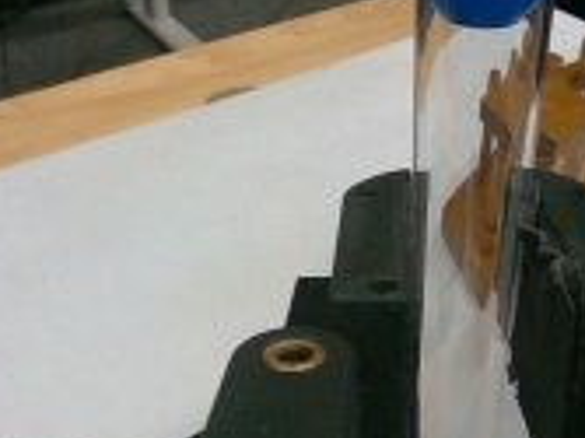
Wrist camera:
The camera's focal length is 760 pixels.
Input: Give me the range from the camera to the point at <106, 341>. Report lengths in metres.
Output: Roughly 0.298 metres.
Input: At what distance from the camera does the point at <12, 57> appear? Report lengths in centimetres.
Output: Roughly 177.8 centimetres from the viewpoint.
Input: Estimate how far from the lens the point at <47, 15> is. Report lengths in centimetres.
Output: Roughly 193.5 centimetres.
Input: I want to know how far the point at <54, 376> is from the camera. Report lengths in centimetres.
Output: I'd say 28.6 centimetres.
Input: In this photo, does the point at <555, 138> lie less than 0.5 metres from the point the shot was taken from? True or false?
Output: True
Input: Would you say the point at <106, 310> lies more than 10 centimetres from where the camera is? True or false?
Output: True
